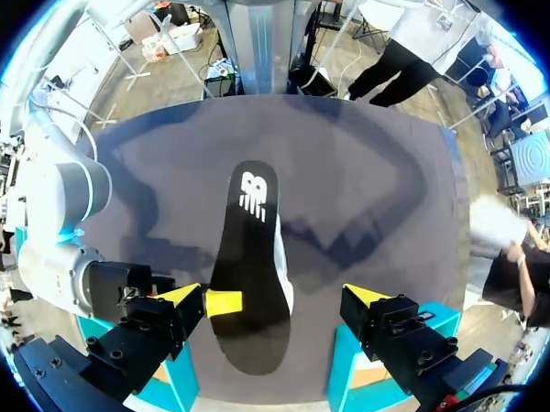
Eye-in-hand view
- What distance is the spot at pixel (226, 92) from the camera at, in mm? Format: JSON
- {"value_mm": 1043}
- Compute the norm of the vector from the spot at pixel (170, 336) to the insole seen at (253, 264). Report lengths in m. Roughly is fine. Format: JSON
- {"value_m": 0.13}
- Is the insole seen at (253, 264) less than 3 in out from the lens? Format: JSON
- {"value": false}
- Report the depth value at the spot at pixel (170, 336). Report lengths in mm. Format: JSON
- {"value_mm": 61}
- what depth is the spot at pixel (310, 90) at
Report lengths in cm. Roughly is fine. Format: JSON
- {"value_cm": 103}
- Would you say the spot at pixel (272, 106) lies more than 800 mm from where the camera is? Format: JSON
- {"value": false}
